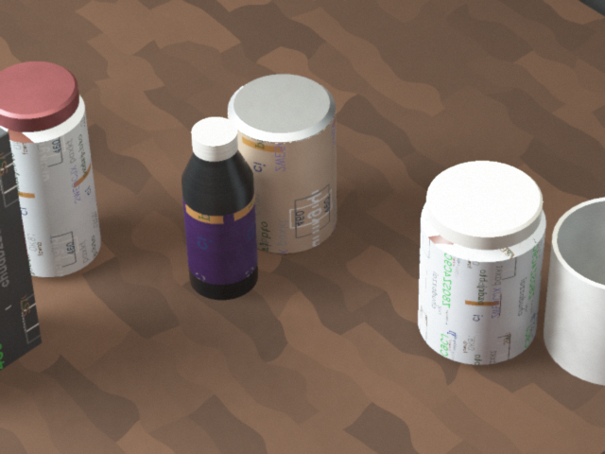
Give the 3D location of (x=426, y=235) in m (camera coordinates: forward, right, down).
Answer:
(1.197, 0.079, 0.005)

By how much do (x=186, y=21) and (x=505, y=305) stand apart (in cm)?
46.3

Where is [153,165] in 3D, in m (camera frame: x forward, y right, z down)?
(1.408, -0.112, -0.046)

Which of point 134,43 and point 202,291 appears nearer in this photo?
point 202,291

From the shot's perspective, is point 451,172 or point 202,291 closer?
point 451,172

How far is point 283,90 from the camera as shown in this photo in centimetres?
129.4

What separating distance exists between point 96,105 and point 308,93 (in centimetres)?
23.9

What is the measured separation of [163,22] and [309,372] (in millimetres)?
418

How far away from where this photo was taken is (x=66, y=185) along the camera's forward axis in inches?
49.71

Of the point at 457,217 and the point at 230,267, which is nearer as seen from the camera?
the point at 457,217

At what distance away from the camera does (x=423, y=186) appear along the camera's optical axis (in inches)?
54.48

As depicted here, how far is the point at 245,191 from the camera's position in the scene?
4.083 ft

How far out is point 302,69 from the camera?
4.900ft

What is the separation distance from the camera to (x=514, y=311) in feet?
3.981

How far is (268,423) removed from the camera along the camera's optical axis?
121.2 cm

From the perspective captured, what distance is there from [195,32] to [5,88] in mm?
319

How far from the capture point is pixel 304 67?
1.495m
